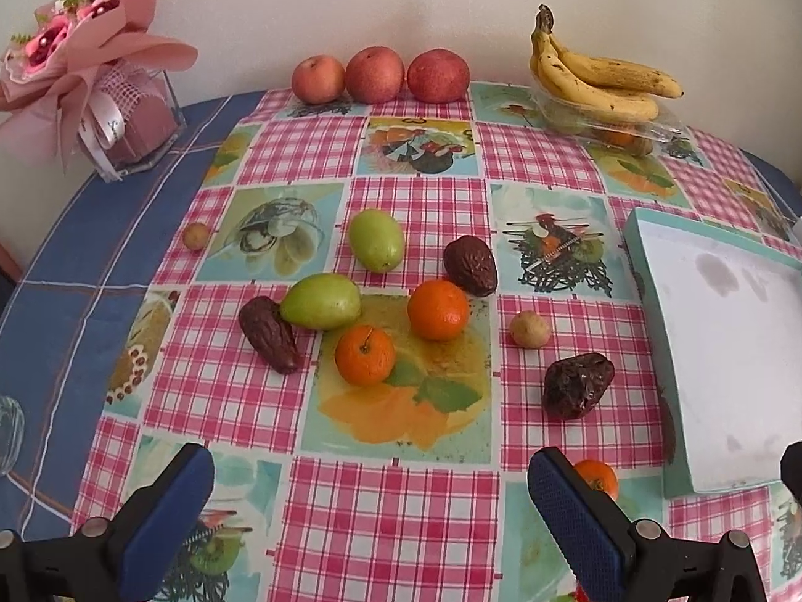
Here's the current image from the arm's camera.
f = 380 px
Measured in real life, the narrower of the small tan fruit located at (527, 328) and the tangerine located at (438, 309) is the small tan fruit.
With respect to the wrinkled date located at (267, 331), the small tan fruit located at (527, 328) is positioned to the right in the frame.
If the wrinkled date were picked up and set down at the tangerine, it would have traveled across the image to the right.
